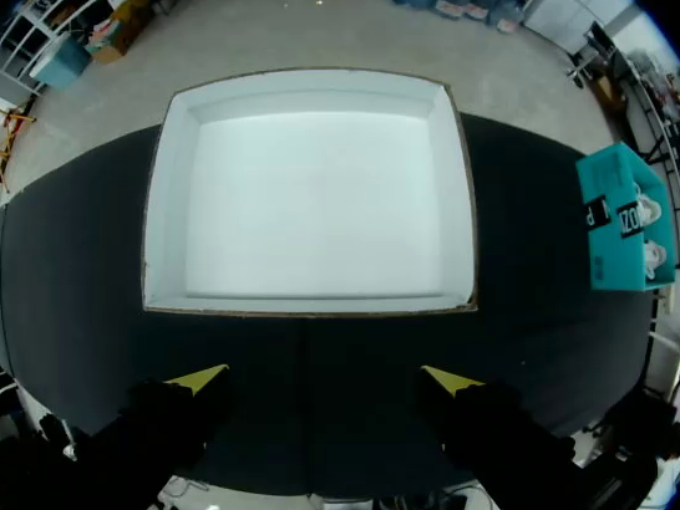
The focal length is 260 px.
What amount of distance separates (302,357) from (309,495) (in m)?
0.295

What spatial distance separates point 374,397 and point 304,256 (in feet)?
0.744

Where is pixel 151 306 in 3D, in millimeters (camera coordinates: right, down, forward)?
(-215, 56, 240)

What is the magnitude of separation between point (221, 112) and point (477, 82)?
21.67 inches

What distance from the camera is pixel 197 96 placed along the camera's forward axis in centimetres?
28.2

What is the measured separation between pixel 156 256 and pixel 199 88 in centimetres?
23.3

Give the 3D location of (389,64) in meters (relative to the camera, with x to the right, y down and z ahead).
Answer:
(0.125, -0.469, 0.512)

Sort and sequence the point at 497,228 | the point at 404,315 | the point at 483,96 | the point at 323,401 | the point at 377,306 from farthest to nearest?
the point at 483,96
the point at 497,228
the point at 323,401
the point at 377,306
the point at 404,315

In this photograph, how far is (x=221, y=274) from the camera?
34.2 cm

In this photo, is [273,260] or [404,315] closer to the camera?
[404,315]

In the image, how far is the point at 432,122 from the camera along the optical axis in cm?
34.6

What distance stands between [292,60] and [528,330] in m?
0.729

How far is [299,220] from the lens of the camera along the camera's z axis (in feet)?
1.156

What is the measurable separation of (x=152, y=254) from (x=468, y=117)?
52.6 cm

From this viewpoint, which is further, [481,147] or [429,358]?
[481,147]

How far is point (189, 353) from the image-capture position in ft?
1.093

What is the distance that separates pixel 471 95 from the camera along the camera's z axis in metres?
0.447

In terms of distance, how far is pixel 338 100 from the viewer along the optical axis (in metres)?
0.337

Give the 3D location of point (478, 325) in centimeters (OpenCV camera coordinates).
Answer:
(21.5, 10.4, 35.4)

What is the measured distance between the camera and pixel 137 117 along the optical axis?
1.261 feet

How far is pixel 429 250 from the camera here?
1.172ft

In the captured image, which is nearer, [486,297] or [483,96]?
[486,297]

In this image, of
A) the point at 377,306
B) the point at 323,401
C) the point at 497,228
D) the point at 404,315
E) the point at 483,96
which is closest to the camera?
the point at 404,315
